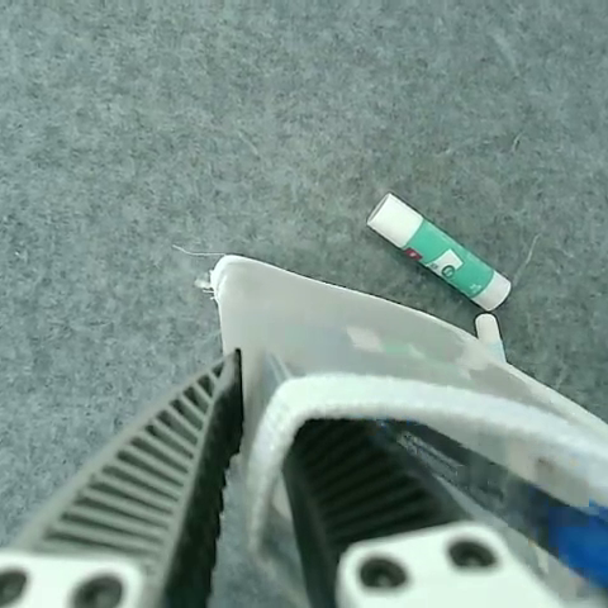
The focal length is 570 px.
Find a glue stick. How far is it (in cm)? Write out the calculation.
Location: (394, 218)
Endpoints: (377, 207), (503, 300)
Span in the image = sqrt((503 - 377)^2 + (300 - 207)^2) = 157 px
True span ≈ 8.0 cm
Distance = focal length * true span / span in the image = 570 * 8.0 / 157 = 29.0 cm
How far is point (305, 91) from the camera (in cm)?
27.6
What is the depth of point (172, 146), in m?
0.267
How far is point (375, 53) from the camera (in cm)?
28.3
